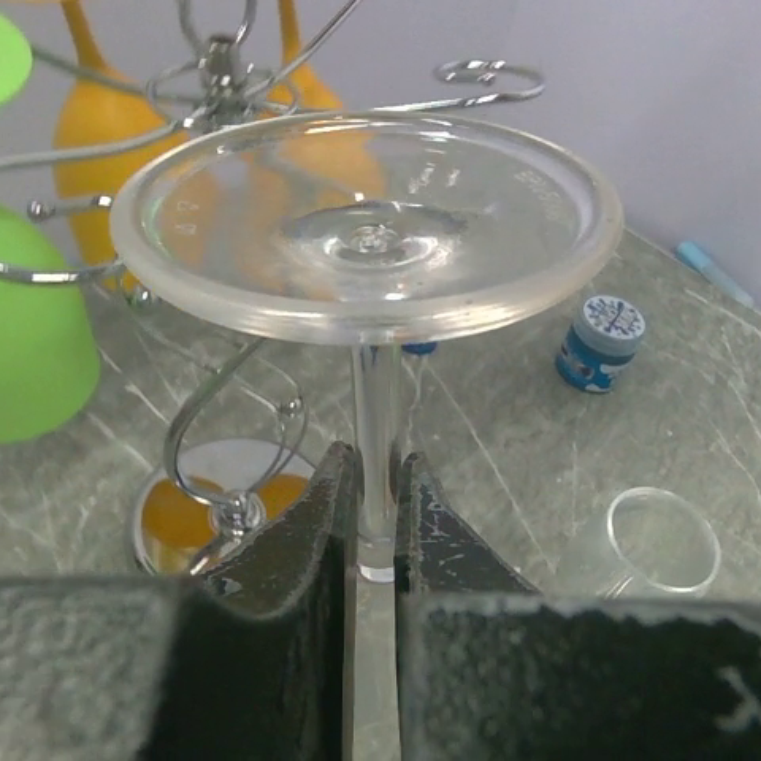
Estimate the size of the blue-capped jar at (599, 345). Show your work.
Physical size ≈ 9.0 cm
Edge pixels: (578, 388), (622, 300)
Size in the image = √((622 - 578)² + (388 - 300)²) = 98 px
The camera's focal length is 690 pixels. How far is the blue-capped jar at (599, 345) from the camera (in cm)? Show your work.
Distance from the camera = focal length × physical size / size in the image = 690 × 9.0 / 98 = 63.4 cm
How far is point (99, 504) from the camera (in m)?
0.481
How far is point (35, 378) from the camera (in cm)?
29.4
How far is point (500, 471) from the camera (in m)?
0.566
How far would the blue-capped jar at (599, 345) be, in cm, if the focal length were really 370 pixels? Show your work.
Distance from the camera = focal length × physical size / size in the image = 370 × 9.0 / 98 = 34.0 cm
